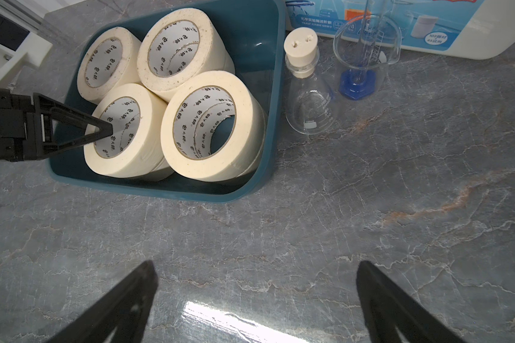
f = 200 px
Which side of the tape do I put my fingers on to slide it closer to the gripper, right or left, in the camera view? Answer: Left
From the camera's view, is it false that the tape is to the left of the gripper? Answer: No
